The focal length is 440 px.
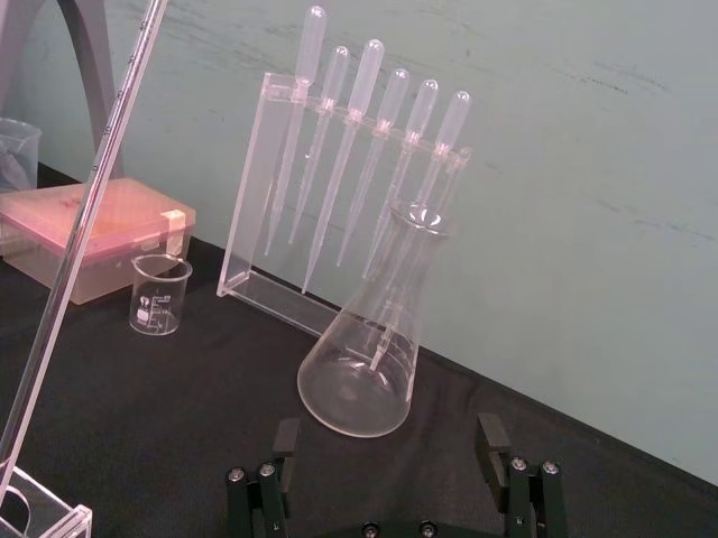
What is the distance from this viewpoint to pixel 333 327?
1.022 ft

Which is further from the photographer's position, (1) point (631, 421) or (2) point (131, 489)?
(1) point (631, 421)

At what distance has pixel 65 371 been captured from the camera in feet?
0.893

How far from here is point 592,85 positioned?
0.526 metres

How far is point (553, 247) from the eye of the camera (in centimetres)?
60.0

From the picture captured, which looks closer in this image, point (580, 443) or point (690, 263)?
point (580, 443)

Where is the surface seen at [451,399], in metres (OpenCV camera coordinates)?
(0.074, 0.104, 0.371)

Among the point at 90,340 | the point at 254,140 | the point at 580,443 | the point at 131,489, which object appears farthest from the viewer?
the point at 580,443

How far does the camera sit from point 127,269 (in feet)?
1.147

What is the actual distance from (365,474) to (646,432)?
55.9 centimetres

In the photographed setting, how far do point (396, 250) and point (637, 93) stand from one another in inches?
17.29

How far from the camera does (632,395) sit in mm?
630

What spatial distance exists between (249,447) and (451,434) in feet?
0.500

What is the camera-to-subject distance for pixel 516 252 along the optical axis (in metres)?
0.618

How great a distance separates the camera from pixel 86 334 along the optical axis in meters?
0.303

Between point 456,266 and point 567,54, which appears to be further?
point 456,266

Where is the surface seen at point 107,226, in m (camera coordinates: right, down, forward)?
(-0.190, -0.037, 0.325)

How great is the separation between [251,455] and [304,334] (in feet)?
0.430

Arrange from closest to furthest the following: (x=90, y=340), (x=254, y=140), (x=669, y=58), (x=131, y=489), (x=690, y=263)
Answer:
1. (x=131, y=489)
2. (x=90, y=340)
3. (x=254, y=140)
4. (x=669, y=58)
5. (x=690, y=263)

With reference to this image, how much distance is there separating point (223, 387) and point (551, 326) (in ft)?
1.629

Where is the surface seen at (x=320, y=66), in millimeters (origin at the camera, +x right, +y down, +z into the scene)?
(-61, -298, 625)

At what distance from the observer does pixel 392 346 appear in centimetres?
29.2

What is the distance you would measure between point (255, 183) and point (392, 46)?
346 mm
